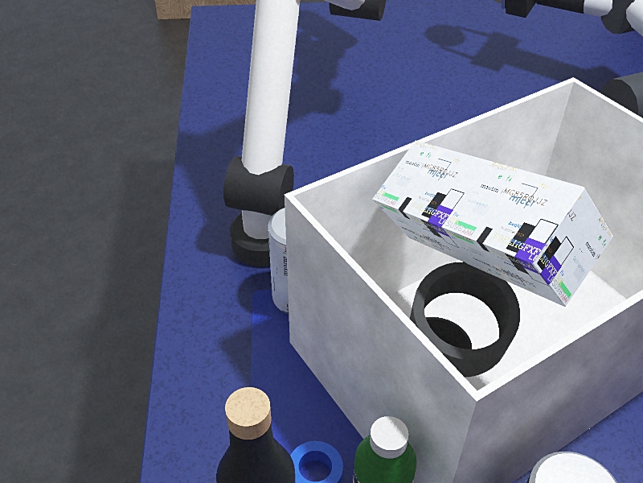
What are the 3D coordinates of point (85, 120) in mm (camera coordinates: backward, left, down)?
(-2385, 811, -416)

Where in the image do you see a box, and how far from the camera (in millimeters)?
[497,219], 559 millimeters

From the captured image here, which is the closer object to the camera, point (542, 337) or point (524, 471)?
point (524, 471)

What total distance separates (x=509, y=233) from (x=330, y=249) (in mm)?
149

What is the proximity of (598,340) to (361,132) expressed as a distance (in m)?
0.61

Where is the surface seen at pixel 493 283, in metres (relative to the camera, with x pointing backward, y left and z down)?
(-0.637, -0.158, 0.039)

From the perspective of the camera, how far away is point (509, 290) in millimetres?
630

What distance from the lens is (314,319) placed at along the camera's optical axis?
692mm

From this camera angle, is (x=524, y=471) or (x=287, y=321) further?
(x=287, y=321)

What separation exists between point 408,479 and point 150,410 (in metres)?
0.30

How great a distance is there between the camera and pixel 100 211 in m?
2.05

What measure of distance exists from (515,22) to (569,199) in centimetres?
93.1

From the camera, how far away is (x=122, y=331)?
1733 mm

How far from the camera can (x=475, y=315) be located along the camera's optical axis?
81.6cm

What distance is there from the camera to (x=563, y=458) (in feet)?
1.87

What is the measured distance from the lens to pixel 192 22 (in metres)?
1.34

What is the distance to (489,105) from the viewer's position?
3.739ft

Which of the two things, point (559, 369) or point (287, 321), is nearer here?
point (559, 369)
